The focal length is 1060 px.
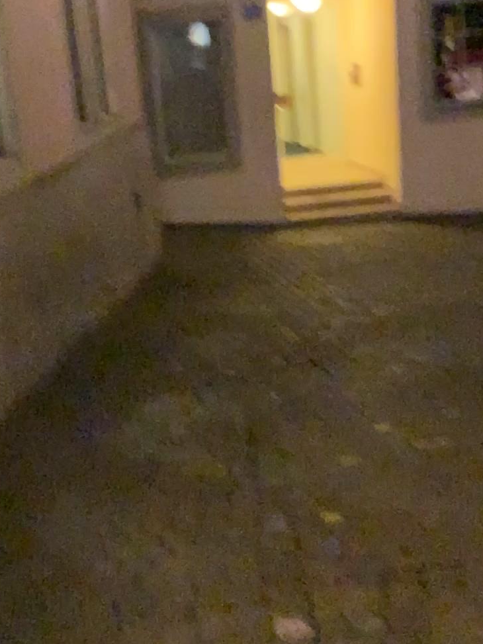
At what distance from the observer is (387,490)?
12.8 ft

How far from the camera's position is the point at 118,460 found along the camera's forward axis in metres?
4.52

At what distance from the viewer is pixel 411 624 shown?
2.80 m

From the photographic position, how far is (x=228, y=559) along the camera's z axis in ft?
11.0

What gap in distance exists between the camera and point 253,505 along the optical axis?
3860mm

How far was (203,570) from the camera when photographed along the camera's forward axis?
3286mm
